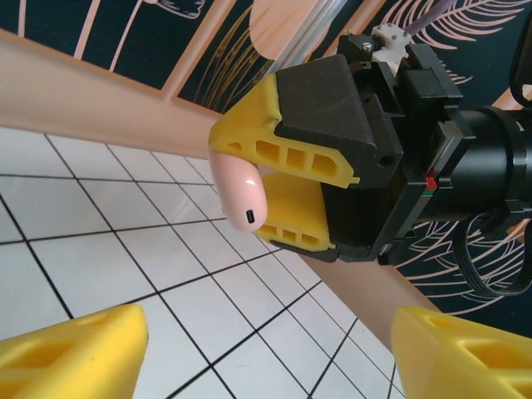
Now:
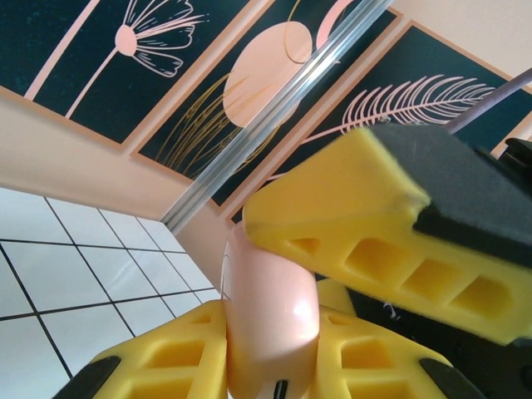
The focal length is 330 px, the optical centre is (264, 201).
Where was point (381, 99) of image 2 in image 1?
[418, 7]
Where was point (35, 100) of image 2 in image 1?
[83, 59]
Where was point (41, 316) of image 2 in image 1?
[117, 233]
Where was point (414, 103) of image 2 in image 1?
[455, 6]
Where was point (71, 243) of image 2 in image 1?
[131, 179]
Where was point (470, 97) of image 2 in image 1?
out of view
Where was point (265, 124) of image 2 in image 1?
[296, 53]
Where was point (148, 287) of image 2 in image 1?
[199, 214]
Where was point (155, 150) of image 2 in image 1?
[192, 92]
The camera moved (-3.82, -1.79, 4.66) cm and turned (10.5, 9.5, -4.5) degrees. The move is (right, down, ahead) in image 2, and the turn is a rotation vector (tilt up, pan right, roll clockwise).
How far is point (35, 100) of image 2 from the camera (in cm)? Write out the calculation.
In image 1: (83, 59)
Lens distortion: small
Corrected for the turn = (83, 59) rotated by (-10.5, -9.5, 4.5) degrees = (30, 99)
Parallax in x = 30 − 35 = -5 px, too small to triangulate
Depth ≈ 40.8 cm
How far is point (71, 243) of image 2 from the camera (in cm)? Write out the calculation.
In image 1: (131, 179)
Lens distortion: small
Corrected for the turn = (131, 179) rotated by (-10.5, -9.5, 4.5) degrees = (62, 227)
Parallax in y = 227 − 243 = -16 px
Pixels from centre = 227 − 201 = 26 px
Depth = (focal length × move down − pixels from centre × move ahead) / parallax = (330 × (-1.79) − 26 × 4.66) / (-16) = (-590.7 − 121.16) / (-16) = -711.86 / (-16) = 44.5 cm
